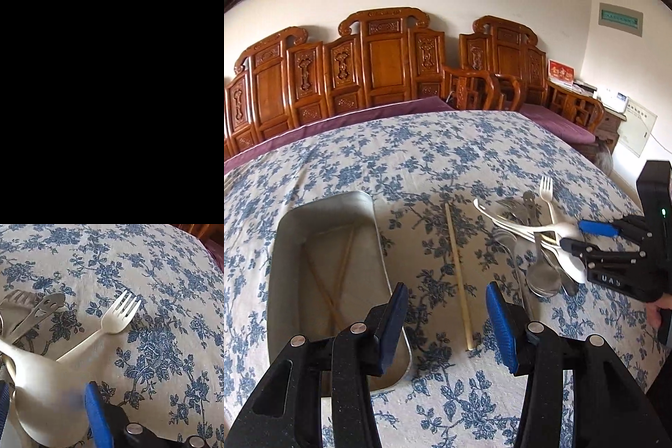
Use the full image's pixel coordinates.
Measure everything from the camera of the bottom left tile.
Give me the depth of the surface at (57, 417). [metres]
0.113 metres
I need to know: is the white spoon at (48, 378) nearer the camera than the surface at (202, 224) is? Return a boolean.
true
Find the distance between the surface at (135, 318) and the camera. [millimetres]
227 millimetres
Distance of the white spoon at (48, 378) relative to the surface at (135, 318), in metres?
0.132 metres
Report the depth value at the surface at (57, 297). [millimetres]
183 millimetres
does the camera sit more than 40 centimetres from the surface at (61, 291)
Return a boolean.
false
